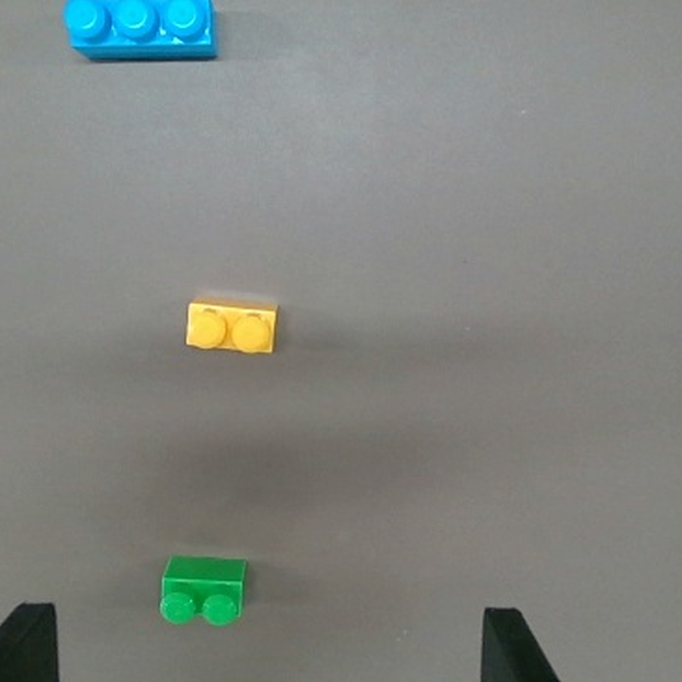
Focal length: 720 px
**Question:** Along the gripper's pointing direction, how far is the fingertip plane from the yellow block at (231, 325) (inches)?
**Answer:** ~14.3 in

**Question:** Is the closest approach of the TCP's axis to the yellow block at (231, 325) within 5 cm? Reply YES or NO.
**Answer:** NO

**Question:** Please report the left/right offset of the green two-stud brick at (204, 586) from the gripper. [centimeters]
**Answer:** 8.0 cm left

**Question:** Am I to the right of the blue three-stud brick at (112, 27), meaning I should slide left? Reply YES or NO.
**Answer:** YES

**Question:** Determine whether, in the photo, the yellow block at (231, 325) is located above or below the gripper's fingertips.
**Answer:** above

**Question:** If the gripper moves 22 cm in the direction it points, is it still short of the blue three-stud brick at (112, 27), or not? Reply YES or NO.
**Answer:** YES

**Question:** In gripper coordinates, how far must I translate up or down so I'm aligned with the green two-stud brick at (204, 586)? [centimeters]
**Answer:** 15.5 cm down

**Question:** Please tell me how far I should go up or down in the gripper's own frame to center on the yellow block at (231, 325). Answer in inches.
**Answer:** 1.9 in up

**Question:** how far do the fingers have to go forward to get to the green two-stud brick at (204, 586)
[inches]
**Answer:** ~15.2 in

